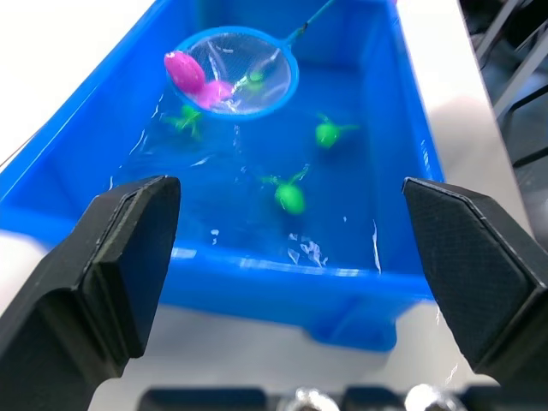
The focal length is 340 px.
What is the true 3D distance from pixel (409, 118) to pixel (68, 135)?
distance from pixel (409, 118) to pixel (68, 135) is roughly 18.7 cm
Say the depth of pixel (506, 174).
The distance from the camera to pixel (506, 174) is 31.9 cm.
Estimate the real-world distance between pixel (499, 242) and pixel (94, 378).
The 3D distance between pixel (499, 242) and pixel (94, 378) comes to 8.0 cm.
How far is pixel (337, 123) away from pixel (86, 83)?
Pixel (86, 83) lies at a distance from pixel (337, 123) of about 18.3 cm.
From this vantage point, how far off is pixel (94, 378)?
Pixel (94, 378) appears at a camera distance of 6.2 cm.
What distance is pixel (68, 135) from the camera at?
Pixel (68, 135) has a depth from the camera of 16.7 cm.
